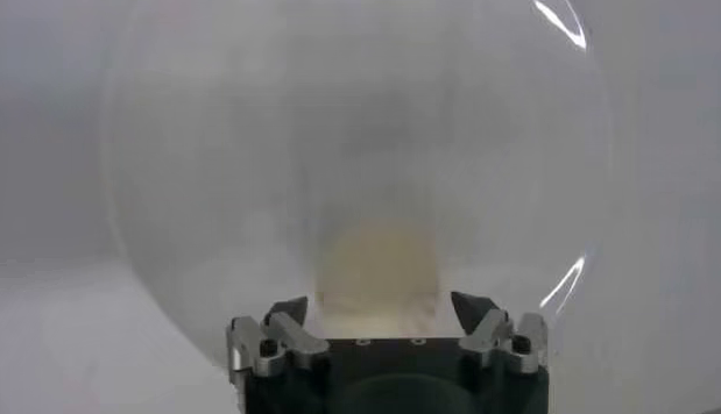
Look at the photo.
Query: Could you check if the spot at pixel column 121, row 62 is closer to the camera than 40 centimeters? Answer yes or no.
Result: yes
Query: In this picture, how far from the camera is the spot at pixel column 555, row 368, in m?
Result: 0.29 meters
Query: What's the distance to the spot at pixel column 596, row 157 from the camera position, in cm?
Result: 28 centimeters
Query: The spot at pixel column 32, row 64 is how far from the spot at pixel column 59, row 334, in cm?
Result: 15 centimeters
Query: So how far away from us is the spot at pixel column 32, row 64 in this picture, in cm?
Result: 20 centimeters
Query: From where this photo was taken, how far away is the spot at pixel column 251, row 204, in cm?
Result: 23 centimeters
